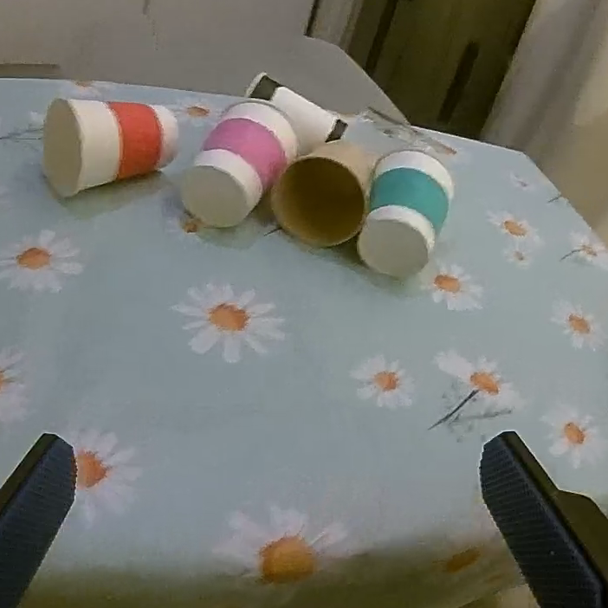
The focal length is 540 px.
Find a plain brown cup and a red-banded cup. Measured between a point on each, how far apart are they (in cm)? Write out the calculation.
Plain brown cup: pixel (325, 193), depth: about 40.4 cm
Red-banded cup: pixel (115, 144), depth: about 36.1 cm
Offset across the image: about 15.5 cm
Depth offset = 40.4 - 36.1 = 4.3 cm
Distance = sqrt(offset across the image^2 + depth offset^2) = sqrt(15.5^2 + 4.3^2) = 16.1 cm
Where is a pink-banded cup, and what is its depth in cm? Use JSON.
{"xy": [238, 165], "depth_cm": 36.4}
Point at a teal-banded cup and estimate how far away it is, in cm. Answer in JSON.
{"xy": [405, 217], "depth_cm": 36.6}
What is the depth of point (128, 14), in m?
1.38
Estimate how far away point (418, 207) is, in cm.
37.5
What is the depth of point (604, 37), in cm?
88.4
